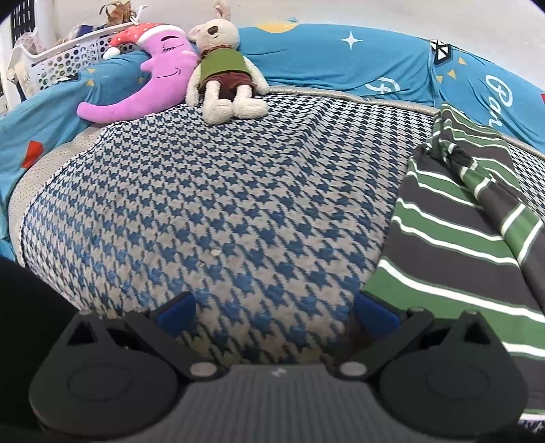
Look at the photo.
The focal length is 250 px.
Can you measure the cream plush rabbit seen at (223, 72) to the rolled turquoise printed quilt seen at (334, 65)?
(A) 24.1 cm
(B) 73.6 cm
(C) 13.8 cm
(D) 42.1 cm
(A) 24.1 cm
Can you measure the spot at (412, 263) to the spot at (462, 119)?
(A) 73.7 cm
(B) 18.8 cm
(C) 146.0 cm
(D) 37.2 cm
(D) 37.2 cm
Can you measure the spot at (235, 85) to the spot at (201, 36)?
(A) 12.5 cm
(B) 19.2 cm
(B) 19.2 cm
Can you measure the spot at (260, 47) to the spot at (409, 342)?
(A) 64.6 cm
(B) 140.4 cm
(A) 64.6 cm
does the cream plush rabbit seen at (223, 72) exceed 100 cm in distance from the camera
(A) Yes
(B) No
(B) No
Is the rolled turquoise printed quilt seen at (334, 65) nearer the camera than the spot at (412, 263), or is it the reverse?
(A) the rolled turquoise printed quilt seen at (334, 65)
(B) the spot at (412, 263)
(B) the spot at (412, 263)
